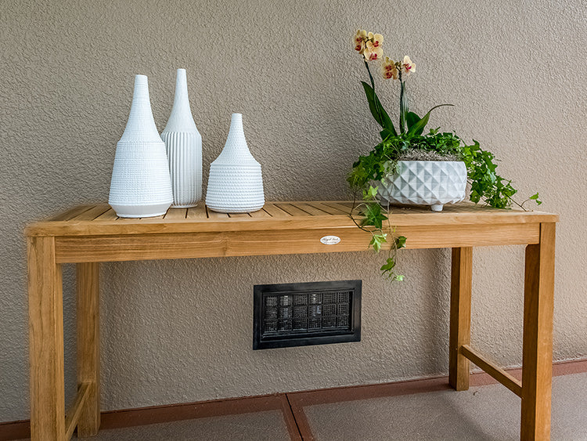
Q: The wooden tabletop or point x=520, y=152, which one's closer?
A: The wooden tabletop.
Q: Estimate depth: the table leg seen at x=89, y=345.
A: 1.97 m.
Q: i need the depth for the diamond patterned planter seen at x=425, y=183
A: 1.85 m.
